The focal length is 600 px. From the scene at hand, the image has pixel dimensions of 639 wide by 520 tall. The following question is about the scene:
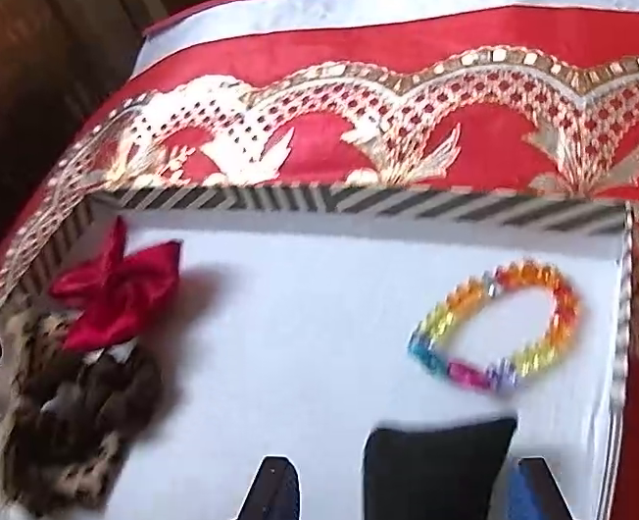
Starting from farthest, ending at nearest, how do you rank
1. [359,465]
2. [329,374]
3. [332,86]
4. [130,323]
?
[332,86], [130,323], [329,374], [359,465]

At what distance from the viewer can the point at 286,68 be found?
41.4 cm

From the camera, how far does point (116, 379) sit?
0.283 metres

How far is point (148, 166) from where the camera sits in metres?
0.439

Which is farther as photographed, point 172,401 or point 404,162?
point 404,162

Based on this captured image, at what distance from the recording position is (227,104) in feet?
1.391

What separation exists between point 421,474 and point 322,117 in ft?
0.818

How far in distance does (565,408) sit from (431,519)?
0.077m

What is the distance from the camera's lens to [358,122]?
1.198ft

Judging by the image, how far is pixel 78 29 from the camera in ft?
2.146

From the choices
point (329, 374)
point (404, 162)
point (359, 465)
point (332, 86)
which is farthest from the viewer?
point (332, 86)

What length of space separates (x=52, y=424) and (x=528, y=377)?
0.223 metres

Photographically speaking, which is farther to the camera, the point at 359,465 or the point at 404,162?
the point at 404,162

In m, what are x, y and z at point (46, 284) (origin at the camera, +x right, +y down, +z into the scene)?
(-0.173, 0.012, 0.356)

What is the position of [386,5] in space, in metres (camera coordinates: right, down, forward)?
(0.043, -0.182, 0.403)

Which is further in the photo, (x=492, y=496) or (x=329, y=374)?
(x=329, y=374)

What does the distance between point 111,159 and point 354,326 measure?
0.281 meters

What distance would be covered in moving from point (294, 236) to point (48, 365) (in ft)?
0.498

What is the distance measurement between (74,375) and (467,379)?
0.649 feet

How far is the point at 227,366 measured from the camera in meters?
0.289

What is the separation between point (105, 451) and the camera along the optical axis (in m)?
0.272

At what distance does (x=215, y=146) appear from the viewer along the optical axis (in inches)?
16.16

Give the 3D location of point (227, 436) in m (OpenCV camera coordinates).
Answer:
(-0.042, 0.078, 0.262)
